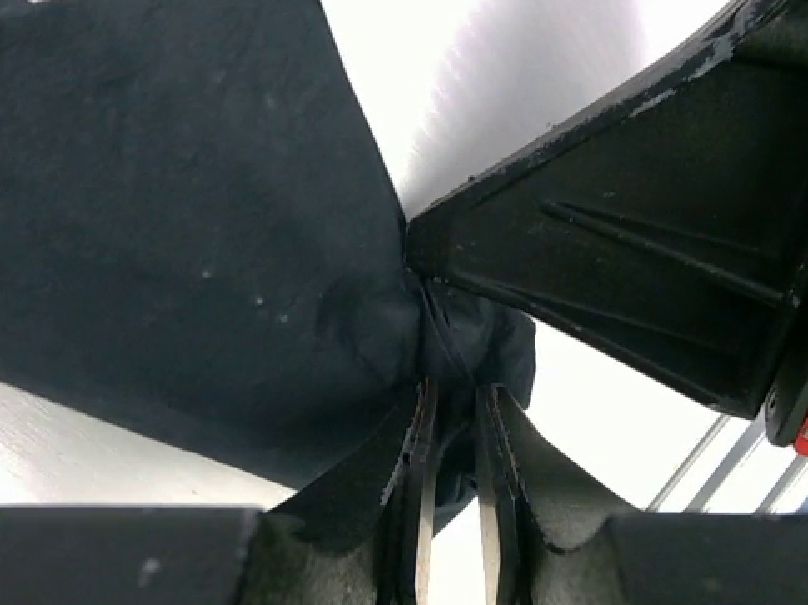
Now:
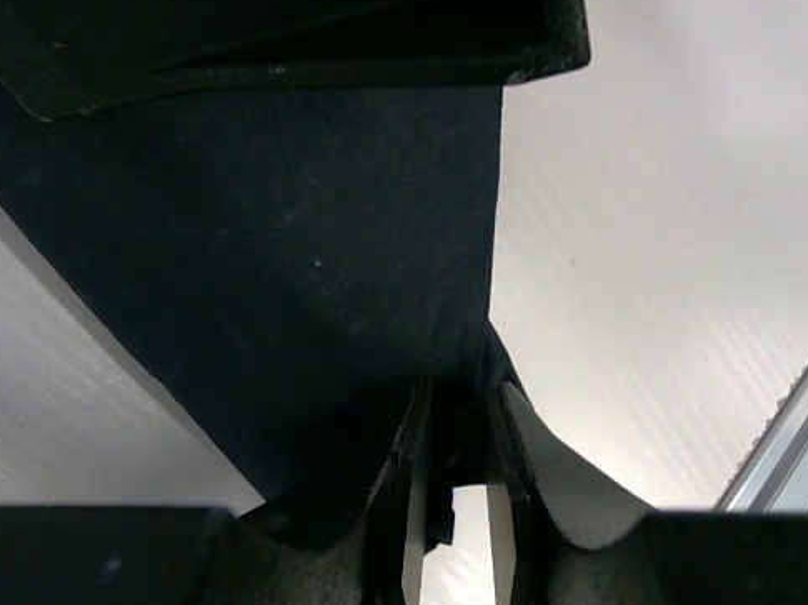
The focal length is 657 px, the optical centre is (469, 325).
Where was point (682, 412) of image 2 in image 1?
hidden
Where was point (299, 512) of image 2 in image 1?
on the gripper
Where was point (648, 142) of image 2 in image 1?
hidden
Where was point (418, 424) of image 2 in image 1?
on the gripper
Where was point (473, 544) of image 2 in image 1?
out of view
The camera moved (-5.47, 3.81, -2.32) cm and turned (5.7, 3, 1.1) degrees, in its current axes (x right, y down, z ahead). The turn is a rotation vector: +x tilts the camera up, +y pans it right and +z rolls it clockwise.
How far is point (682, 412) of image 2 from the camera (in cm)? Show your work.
Same point in image 1: hidden, so can't triangulate
Estimated depth ≈ 20.7 cm
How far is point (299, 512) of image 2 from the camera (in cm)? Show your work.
Same point in image 1: it moves with the camera, so can't triangulate
Estimated depth ≈ 8.0 cm
